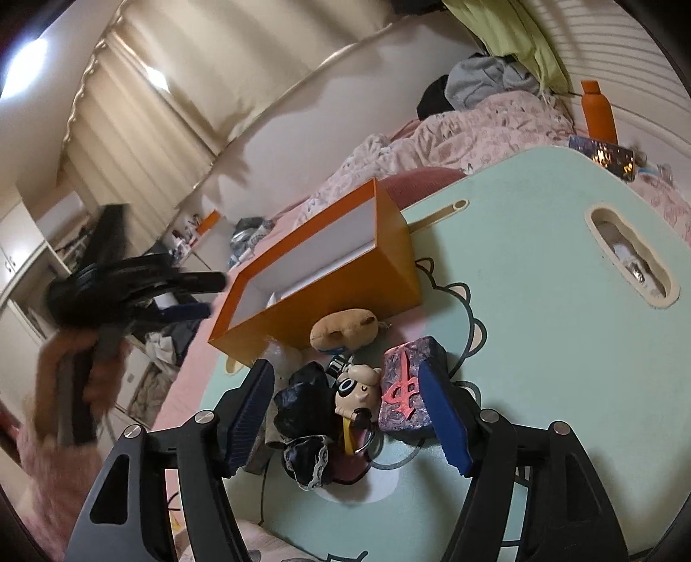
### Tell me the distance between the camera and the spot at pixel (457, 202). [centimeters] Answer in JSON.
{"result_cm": 23.9}

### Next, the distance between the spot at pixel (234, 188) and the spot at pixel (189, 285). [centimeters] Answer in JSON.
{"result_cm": 137.0}

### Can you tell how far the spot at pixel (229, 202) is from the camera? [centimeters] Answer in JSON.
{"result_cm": 131.0}

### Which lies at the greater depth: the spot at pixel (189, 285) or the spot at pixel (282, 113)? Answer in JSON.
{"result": "spot at pixel (282, 113)"}

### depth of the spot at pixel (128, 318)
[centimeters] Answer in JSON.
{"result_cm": 11.7}

